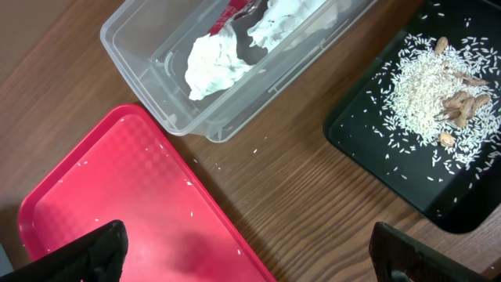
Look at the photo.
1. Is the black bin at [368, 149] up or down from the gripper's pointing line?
down
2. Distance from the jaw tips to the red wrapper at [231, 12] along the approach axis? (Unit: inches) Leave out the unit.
11.7
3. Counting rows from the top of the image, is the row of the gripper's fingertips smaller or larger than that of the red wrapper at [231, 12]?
larger
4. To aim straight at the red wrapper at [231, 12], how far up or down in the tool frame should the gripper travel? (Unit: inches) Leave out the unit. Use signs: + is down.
-3.4
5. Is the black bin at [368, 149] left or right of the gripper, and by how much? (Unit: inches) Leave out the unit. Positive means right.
+5.9
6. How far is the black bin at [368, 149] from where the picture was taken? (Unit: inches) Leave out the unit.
12.6
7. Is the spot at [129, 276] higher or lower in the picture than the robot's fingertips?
lower
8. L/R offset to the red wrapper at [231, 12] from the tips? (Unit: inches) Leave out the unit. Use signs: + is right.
-0.9
